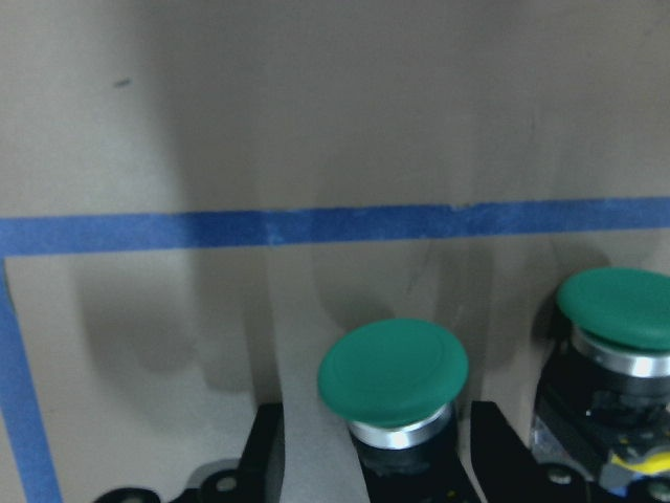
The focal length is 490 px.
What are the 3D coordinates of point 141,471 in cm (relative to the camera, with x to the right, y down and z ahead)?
(-6.0, 6.7, 14.9)

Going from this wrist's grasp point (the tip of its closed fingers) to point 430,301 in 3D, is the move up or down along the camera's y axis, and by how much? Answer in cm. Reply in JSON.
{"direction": "up", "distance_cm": 4.3}

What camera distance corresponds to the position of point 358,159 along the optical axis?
0.13 m

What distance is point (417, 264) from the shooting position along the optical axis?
0.458ft

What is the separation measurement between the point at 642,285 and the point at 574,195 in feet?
0.10

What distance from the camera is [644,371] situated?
126 mm

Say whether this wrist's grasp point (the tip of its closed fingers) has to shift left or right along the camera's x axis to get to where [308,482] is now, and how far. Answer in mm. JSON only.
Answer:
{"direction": "left", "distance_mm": 22}

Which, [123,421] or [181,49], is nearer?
[181,49]

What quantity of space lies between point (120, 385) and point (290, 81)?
0.10m

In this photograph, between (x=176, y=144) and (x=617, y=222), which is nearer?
(x=176, y=144)

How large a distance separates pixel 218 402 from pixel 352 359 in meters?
0.05

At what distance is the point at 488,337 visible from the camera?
0.15 m

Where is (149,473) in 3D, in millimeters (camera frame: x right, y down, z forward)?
(-58, 68, 149)

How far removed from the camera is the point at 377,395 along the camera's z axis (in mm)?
116

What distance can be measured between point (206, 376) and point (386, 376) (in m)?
0.05

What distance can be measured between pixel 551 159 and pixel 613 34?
3.5cm

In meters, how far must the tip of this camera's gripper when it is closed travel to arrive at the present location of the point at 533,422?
0.06

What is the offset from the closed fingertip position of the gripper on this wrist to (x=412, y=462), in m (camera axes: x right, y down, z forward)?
(0.007, -0.004, -0.037)

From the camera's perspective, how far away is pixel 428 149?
0.421 feet

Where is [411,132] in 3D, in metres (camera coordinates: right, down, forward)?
(0.019, -0.031, 0.126)

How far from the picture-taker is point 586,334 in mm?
133

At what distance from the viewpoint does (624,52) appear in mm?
128

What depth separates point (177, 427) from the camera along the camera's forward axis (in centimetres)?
14.5

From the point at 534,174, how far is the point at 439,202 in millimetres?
28

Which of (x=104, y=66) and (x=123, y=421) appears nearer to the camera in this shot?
(x=104, y=66)
